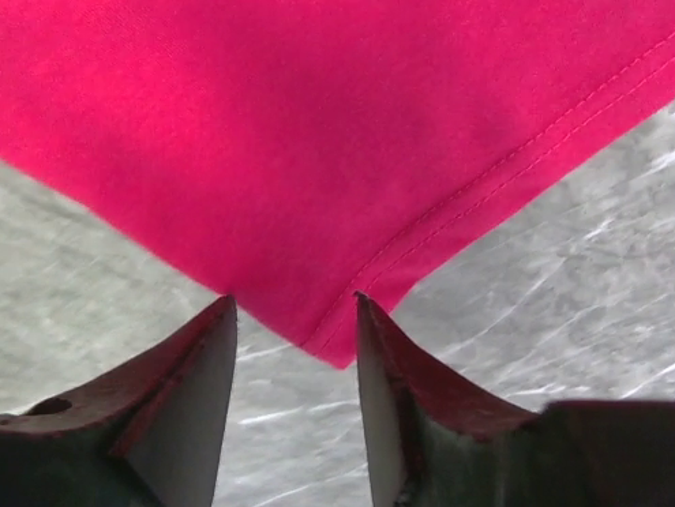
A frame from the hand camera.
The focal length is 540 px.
the spot at x=122, y=461 z distance from camera: 6.2 centimetres
the spot at x=492, y=83 observed depth: 13.5 centimetres
distant one of the spot at x=197, y=15, the spot at x=447, y=251: The spot at x=447, y=251
closest between the spot at x=559, y=207 and the spot at x=394, y=337: The spot at x=394, y=337
